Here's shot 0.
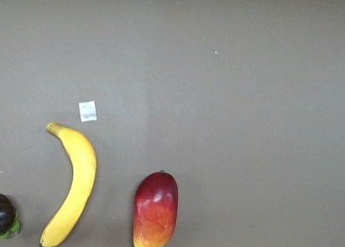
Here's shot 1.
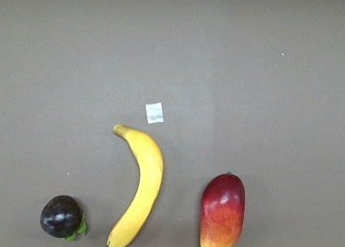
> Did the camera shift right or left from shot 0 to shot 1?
left
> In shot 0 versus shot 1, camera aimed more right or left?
right
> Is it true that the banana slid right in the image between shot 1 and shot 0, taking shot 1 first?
no
